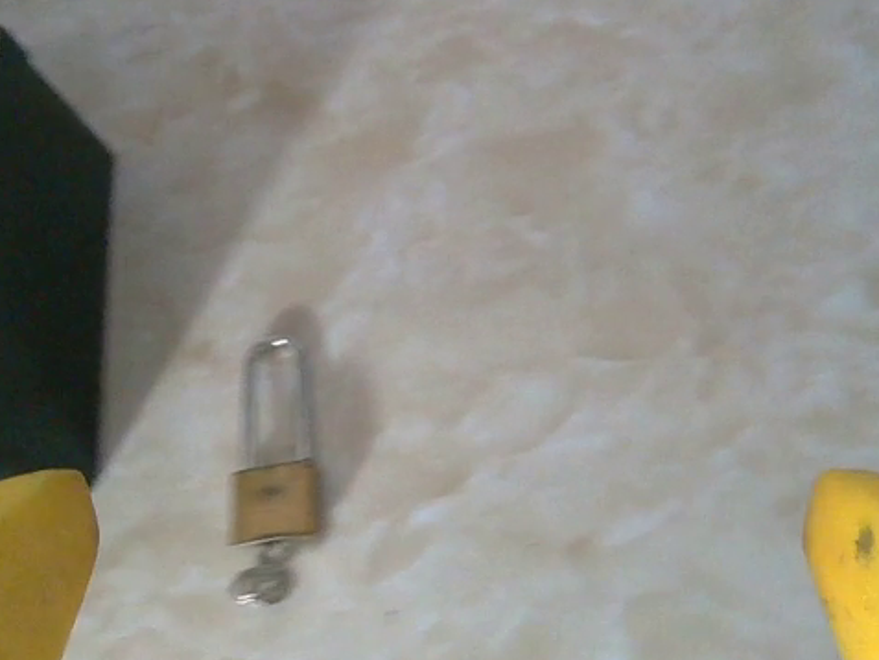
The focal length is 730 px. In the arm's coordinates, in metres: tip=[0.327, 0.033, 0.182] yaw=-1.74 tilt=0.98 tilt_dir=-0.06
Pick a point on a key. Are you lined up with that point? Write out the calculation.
Key: pixel (257, 583)
Going straight down, the gripper lands at: (532, 593)
Gap right in the picture ≈ -0.095 m
Gap up in the picture ≈ 0.004 m
Picture right, in the arm's axes = (cos(yaw), sin(yaw)) = (cos(-1.74), sin(-1.74)) = (-0.168, -0.986)
Picture up, in the arm's axes = (-sin(yaw), cos(yaw)) = (0.986, -0.168)
Move = gap right * picture right + gap up * picture up = -0.095 * (-0.168, -0.986) + 0.004 * (0.986, -0.168) = (0.020, 0.093) m
Goal = tip + move = (0.327, 0.033) + (0.020, 0.093) = (0.347, 0.126) m
Distance to move = sqrt(0.020^2 + 0.093^2) = 0.095 m
Lined up (within 0.02 m)? 0.095 >= 0.02, so no
